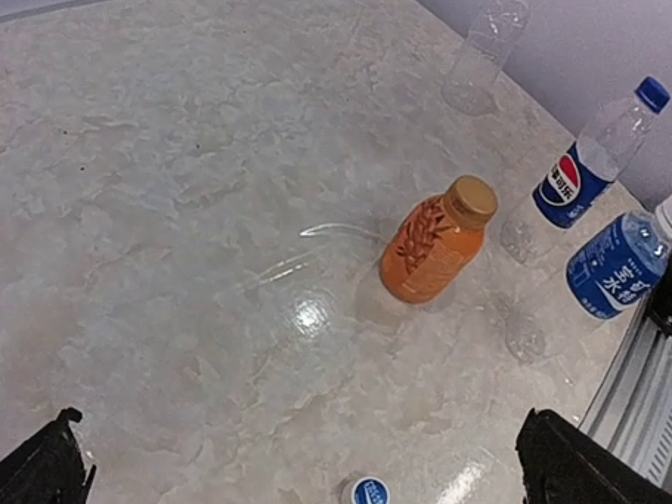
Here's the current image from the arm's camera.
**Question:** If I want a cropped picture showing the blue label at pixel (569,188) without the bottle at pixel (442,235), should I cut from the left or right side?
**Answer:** left

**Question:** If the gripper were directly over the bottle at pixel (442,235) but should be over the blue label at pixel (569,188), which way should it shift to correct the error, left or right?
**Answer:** right

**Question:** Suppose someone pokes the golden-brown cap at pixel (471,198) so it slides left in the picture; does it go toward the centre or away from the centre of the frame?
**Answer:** toward the centre

